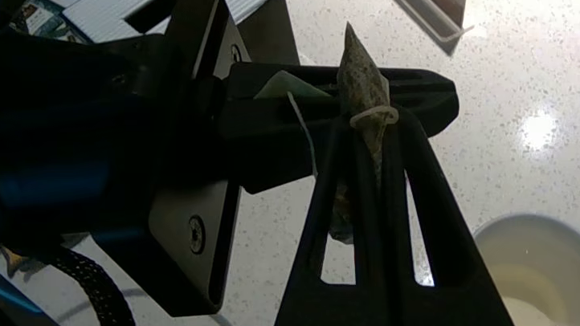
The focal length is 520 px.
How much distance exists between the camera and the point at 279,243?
455 mm

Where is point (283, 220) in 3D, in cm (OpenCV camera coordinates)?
(-0.4, 5.0, 46.6)

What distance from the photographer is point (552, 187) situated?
1.412 ft

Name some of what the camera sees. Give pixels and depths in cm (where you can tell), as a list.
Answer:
- tea bag (361,78): 13.7 cm
- cup (543,283): 31.3 cm
- little water (535,319)

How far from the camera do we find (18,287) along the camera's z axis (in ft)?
1.585

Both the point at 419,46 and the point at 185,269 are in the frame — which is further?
the point at 419,46

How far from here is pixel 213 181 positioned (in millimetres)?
178

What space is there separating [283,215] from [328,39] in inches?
8.55

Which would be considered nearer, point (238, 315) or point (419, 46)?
point (238, 315)

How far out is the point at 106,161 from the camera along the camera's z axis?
0.506 feet

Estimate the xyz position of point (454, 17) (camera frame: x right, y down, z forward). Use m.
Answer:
(0.175, -0.155, 0.531)

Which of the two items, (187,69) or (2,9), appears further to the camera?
(187,69)

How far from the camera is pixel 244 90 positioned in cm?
18.2

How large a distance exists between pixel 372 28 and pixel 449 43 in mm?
87

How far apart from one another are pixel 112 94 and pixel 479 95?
415 mm

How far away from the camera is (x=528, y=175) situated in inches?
17.32

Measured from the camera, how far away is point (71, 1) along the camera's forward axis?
0.692 m

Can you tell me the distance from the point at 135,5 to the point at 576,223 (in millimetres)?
402
